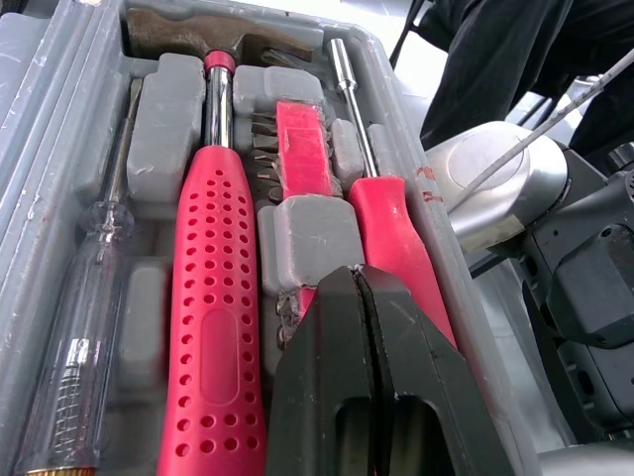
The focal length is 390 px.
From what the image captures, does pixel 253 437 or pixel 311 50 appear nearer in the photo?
pixel 253 437

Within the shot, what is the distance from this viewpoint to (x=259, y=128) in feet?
0.436

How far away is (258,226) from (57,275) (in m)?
0.050

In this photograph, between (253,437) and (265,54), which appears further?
(265,54)

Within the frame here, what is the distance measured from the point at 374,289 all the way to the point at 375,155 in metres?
0.072

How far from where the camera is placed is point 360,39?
0.567 feet

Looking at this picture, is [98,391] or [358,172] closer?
[98,391]

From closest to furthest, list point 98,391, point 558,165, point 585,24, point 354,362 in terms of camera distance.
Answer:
point 354,362, point 98,391, point 558,165, point 585,24

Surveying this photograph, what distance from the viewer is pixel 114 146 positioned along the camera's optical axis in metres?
0.116

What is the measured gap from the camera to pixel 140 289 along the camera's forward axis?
0.096 m

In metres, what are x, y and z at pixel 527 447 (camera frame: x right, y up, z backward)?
(0.050, -0.049, -0.092)

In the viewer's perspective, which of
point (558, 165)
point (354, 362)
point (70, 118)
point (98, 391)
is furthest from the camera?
point (558, 165)

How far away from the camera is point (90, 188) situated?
4.14 inches

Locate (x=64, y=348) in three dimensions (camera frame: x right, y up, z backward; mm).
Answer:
(-55, -24, -84)

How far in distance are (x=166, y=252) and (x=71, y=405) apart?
0.041m

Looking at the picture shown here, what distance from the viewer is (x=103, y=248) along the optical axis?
9.9 centimetres

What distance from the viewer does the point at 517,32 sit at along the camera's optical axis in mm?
723

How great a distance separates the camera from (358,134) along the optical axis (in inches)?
5.75

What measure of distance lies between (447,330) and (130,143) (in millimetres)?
106

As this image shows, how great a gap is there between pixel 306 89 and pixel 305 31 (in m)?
0.042

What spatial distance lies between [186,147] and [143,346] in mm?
59

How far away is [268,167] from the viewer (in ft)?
0.417

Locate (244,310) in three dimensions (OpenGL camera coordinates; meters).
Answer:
(-0.018, -0.017, -0.094)
